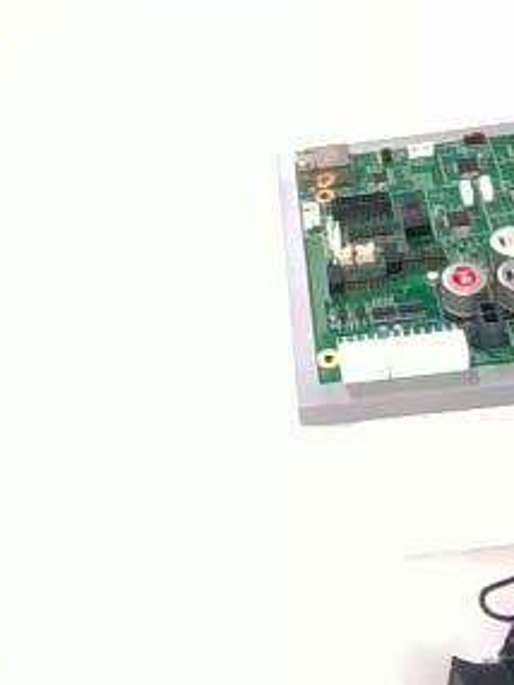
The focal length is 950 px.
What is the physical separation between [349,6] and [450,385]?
563 mm

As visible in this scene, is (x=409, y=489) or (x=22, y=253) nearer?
(x=409, y=489)

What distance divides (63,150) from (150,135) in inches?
2.83

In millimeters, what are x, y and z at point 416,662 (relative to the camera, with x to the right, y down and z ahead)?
(77, 153, 469)

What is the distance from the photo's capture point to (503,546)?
1.641 ft

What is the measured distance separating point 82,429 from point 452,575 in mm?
233

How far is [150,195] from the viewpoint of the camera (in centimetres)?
71.0

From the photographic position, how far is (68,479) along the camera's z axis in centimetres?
55.9

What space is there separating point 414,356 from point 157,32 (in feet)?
1.864

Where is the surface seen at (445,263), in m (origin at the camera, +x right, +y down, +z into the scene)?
(0.086, -0.037, 0.432)

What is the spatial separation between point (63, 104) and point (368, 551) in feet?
1.591

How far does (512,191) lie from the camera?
0.459 metres

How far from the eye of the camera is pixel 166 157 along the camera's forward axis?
73.5cm

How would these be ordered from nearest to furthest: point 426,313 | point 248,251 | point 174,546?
point 426,313, point 174,546, point 248,251

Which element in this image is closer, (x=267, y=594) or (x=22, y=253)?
(x=267, y=594)

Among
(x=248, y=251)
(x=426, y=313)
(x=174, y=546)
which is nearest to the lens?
(x=426, y=313)

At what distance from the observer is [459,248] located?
1.442 feet

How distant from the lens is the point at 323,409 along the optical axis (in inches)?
15.59

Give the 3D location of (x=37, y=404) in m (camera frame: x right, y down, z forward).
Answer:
(-0.138, 0.038, 0.595)

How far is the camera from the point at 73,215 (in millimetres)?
707

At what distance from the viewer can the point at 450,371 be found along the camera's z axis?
39.2 cm

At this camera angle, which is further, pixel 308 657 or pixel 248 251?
pixel 248 251

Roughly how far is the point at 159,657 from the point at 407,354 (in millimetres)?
207
